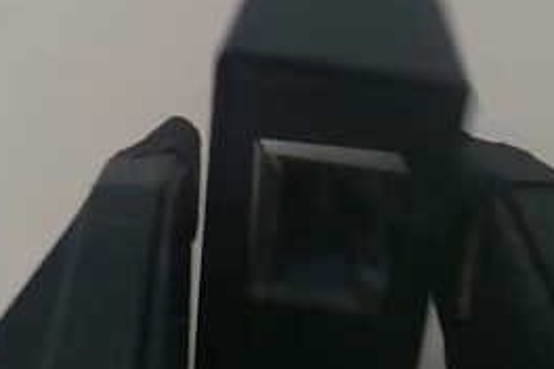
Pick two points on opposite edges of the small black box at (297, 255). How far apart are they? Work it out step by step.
Physical size ≈ 2.2 cm
Opposite edges: (204, 247), (434, 268)
Size in the image = √((434 - 204)² + (268 - 247)²) = 231 px
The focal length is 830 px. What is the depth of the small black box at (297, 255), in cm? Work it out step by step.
Distance from the camera = focal length × physical size / size in the image = 830 × 2.2 / 231 = 7.9 cm
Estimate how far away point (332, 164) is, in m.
0.076
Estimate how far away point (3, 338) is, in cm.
6.4
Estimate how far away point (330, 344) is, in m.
0.081
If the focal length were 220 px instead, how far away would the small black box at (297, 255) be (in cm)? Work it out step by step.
Distance from the camera = focal length × physical size / size in the image = 220 × 2.2 / 231 = 2.1 cm
